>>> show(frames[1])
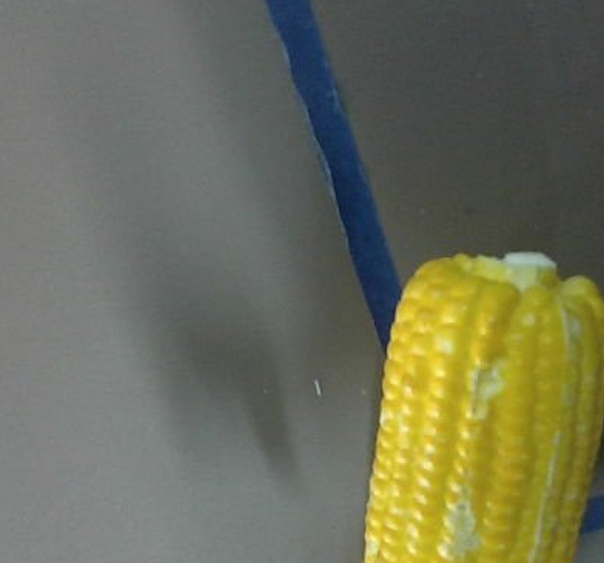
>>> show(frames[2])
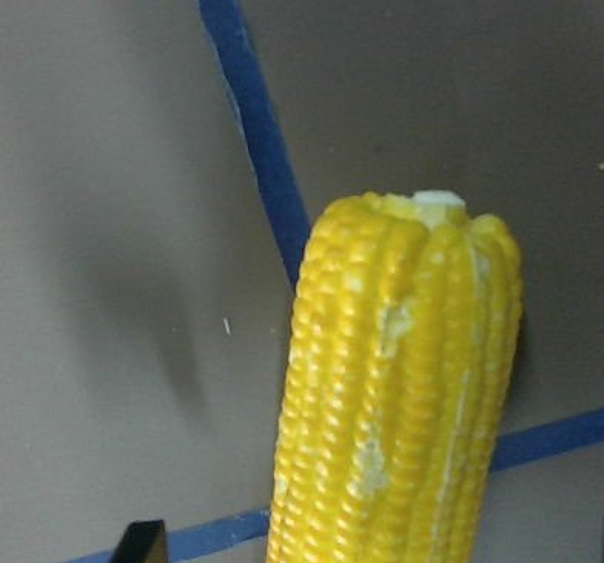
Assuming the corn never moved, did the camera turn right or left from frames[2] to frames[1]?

Left

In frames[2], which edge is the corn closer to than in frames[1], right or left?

Left

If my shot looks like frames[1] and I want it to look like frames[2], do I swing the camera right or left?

Right

